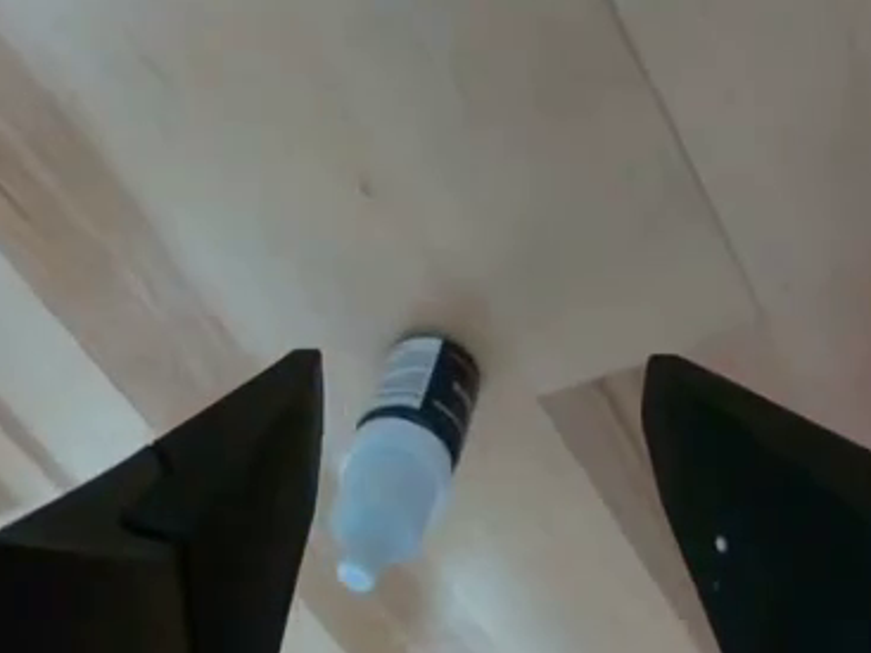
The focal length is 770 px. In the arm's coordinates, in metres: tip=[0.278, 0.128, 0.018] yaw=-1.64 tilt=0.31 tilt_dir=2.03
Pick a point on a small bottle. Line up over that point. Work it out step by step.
Small bottle: pixel (399, 433)
Going straight down, the gripper lands at: (518, 288)
Offset right in the image ≈ -0.013 m
Offset up in the image ≈ -0.014 m
Image right, in the arm's axes = (cos(yaw), sin(yaw)) = (cos(-1.64), sin(-1.64)) = (-0.069, -0.998)
Image up, in the arm's axes = (-sin(yaw), cos(yaw)) = (0.998, -0.069)
Move = offset right * image right + offset up * image up = -0.013 * (-0.069, -0.998) + (-0.014) * (0.998, -0.069) = (-0.013, 0.014) m
Target = tip + move = (0.278, 0.128) + (-0.013, 0.014) = (0.265, 0.142) m
Distance to move = sqrt((-0.013)^2 + 0.014^2) = 0.019 m
Lined up already (within 0.02 m)? 0.019 < 0.02, so yes
